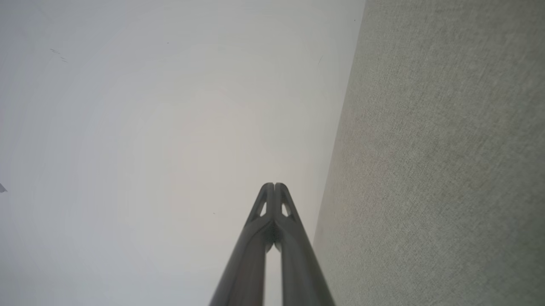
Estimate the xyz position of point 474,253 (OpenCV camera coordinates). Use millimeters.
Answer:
(125, 63, 123)

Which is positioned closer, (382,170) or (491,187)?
(491,187)

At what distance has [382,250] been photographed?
0.737ft

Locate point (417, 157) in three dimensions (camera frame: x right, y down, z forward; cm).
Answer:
(12.0, 0.4, 17.2)

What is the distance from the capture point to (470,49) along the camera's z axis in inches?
4.86

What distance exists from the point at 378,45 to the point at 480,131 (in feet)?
0.551

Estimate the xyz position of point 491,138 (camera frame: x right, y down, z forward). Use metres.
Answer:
(0.123, -0.008, 0.113)

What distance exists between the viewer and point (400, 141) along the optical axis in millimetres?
193

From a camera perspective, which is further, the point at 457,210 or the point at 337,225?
the point at 337,225

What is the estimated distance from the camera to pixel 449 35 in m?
0.138

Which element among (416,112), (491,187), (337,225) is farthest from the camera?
(337,225)

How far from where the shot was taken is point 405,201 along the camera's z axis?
0.188 m

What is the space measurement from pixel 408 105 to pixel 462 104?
53 millimetres

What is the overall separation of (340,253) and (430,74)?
30.5 cm

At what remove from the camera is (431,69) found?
156 millimetres

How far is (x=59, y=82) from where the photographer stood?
40.8 centimetres

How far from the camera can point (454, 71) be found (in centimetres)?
13.5

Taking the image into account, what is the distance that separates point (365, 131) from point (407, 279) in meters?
0.164

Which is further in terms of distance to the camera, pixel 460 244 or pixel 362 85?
pixel 362 85

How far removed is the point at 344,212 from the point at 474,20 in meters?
0.281

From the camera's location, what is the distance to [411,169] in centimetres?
17.8

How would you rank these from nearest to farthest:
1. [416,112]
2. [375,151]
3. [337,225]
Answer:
[416,112], [375,151], [337,225]

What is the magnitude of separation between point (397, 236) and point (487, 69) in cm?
15.4
